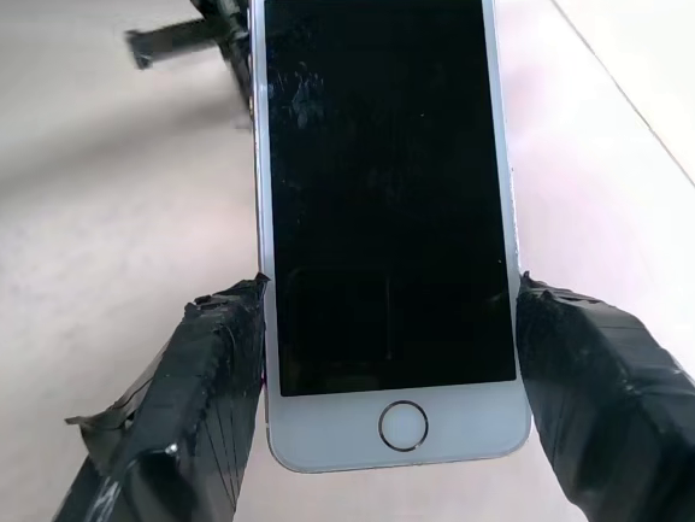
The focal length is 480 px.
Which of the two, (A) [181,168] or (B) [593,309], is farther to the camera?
(A) [181,168]

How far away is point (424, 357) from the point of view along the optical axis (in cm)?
9.5

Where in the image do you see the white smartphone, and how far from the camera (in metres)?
[382,204], 0.098 metres

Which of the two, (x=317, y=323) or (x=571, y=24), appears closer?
(x=317, y=323)

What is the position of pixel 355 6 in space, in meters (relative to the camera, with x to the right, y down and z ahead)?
(0.002, -0.055, 0.103)

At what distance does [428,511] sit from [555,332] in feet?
0.356

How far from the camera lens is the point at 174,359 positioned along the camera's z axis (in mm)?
65

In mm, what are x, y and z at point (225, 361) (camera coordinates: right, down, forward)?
(-17, 14, 68)

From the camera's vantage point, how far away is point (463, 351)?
0.313 feet

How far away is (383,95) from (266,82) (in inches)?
0.98

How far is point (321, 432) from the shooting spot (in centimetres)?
9.3

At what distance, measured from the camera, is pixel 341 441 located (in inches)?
3.66

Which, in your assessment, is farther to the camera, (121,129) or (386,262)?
(121,129)

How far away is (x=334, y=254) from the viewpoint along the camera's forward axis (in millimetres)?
96

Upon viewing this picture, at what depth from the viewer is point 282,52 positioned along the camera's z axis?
0.101 meters

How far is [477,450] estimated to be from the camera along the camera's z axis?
95mm

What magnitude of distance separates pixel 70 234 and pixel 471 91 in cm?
16.5

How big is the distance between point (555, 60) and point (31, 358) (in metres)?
0.283
